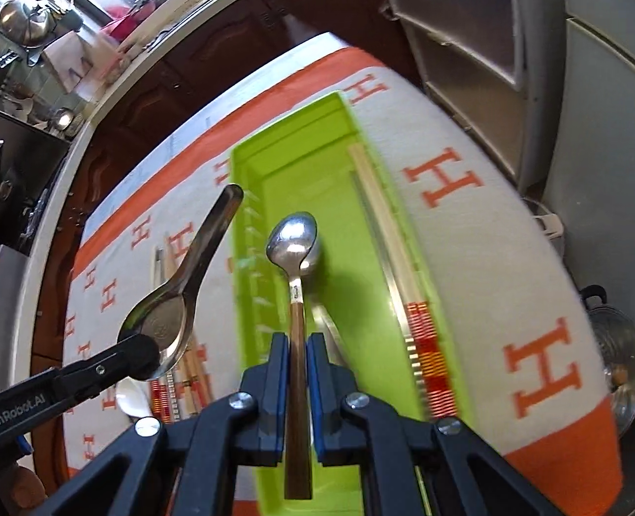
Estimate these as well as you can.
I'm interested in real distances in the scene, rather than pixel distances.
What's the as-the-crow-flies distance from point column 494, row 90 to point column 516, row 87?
5.7 inches
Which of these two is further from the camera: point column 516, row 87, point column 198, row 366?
point column 516, row 87
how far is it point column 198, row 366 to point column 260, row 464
7.9 inches
